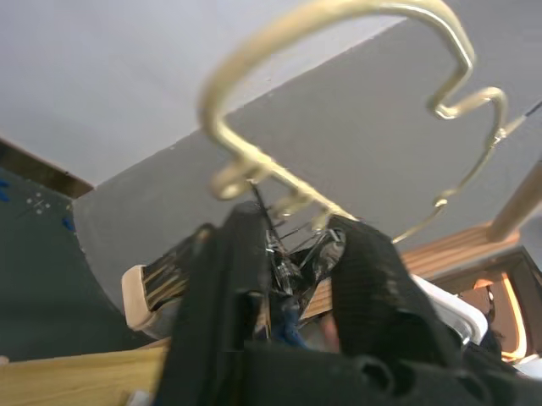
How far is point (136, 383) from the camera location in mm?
339

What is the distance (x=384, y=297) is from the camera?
2.72 inches

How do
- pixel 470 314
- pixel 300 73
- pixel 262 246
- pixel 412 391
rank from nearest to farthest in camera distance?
1. pixel 412 391
2. pixel 262 246
3. pixel 470 314
4. pixel 300 73

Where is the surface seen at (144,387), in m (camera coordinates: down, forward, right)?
(0.193, 0.343, -0.133)

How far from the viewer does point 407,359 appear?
0.216 feet

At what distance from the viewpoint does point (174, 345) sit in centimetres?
6.5

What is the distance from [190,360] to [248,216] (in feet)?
0.13

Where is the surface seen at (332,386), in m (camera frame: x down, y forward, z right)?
(0.029, 0.052, 0.009)

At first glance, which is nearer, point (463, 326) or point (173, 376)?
point (173, 376)

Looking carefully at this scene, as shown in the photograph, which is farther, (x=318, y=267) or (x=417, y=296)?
(x=318, y=267)

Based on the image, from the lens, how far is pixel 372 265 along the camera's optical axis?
7.6 cm

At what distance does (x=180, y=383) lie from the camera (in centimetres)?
5.8

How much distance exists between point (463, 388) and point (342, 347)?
27 millimetres

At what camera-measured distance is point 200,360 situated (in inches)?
2.42

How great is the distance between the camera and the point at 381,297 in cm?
6.9

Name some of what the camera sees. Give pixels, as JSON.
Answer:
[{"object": "clip", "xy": [284, 258]}]

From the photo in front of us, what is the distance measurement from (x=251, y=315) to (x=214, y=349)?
0.01m

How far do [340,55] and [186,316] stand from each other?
3.503ft
